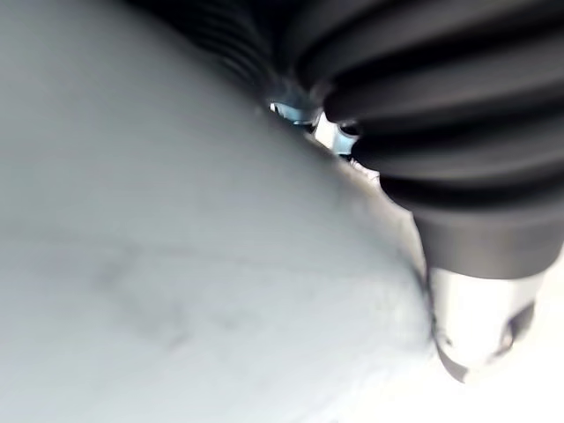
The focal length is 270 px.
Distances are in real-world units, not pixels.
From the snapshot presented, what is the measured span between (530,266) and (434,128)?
42 mm

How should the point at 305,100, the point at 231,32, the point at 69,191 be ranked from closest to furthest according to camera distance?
the point at 69,191 < the point at 231,32 < the point at 305,100

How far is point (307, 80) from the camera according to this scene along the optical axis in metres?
0.063

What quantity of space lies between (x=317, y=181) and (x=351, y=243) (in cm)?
1.8

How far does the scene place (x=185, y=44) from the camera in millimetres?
51

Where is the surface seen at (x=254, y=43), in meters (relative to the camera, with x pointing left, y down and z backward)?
(0.009, -0.043, -0.064)

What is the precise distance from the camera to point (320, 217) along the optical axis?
0.198ft

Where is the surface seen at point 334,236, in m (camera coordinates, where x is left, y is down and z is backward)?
(-0.010, 0.004, -0.062)

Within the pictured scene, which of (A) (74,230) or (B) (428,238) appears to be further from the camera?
(B) (428,238)

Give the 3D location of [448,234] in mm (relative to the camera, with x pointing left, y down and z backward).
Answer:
(-36, 4, -61)

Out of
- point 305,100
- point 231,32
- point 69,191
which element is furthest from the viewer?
point 305,100

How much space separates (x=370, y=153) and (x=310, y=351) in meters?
0.047

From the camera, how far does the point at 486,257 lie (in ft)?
0.202

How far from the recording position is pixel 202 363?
46 mm

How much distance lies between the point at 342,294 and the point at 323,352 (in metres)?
0.014

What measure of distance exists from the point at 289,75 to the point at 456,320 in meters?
0.084

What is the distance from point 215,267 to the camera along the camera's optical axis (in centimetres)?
4.7

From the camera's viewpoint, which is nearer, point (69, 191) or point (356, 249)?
point (69, 191)

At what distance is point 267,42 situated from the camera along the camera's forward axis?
0.063m

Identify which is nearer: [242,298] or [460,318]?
[242,298]

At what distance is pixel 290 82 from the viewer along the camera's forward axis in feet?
0.242

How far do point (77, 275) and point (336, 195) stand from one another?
5.0 cm

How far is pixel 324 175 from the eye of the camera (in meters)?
0.062
